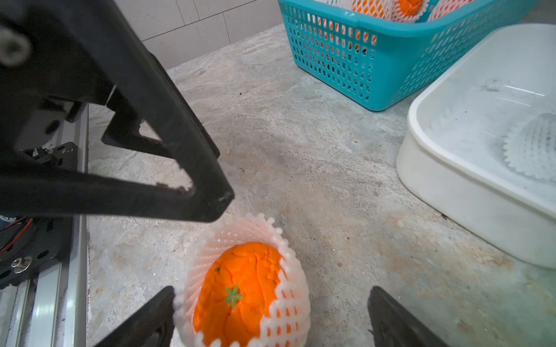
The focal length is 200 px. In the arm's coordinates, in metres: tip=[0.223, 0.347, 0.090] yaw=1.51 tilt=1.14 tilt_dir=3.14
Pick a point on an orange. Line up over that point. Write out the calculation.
Orange: pixel (236, 297)
Going straight down, the gripper lands at: (270, 295)
Gap right in the image ≈ -0.016 m
Gap up in the image ≈ -0.001 m
Image right, in the arm's axes = (cos(yaw), sin(yaw)) = (cos(1.51), sin(1.51)) = (0.061, 0.998)
Image up, in the arm's axes = (-sin(yaw), cos(yaw)) = (-0.998, 0.061)
Move = gap right * image right + gap up * image up = -0.016 * (0.061, 0.998) + (-0.001) * (-0.998, 0.061) = (0.000, -0.016) m
Goal = tip + move = (0.223, 0.347) + (0.000, -0.016) = (0.223, 0.331) m
Length of the move = sqrt(0.000^2 + (-0.016)^2) = 0.016 m
Already lined up (within 0.02 m)? 0.016 < 0.02, so yes
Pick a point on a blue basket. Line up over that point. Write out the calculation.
Blue basket: pixel (375, 58)
Going straight down, the gripper lands at: (270, 295)
Gap right in the image ≈ 0.115 m
Gap up in the image ≈ 0.211 m
Image right, in the arm's axes = (cos(yaw), sin(yaw)) = (cos(1.51), sin(1.51)) = (0.061, 0.998)
Image up, in the arm's axes = (-sin(yaw), cos(yaw)) = (-0.998, 0.061)
Move = gap right * image right + gap up * image up = 0.115 * (0.061, 0.998) + 0.211 * (-0.998, 0.061) = (-0.204, 0.128) m
Goal = tip + move = (0.223, 0.347) + (-0.204, 0.128) = (0.019, 0.475) m
Length of the move = sqrt((-0.204)^2 + 0.128^2) = 0.241 m
Already lined up (within 0.02 m)? 0.241 >= 0.02, so no
